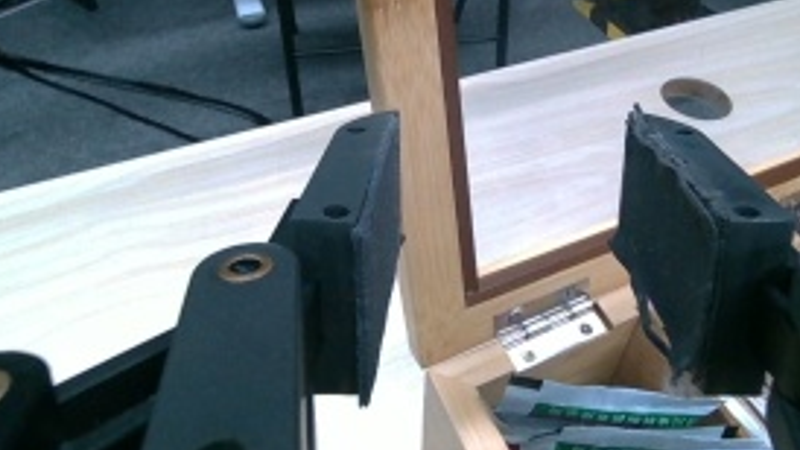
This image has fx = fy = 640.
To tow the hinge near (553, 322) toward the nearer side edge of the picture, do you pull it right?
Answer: yes
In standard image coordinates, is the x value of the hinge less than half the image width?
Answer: no
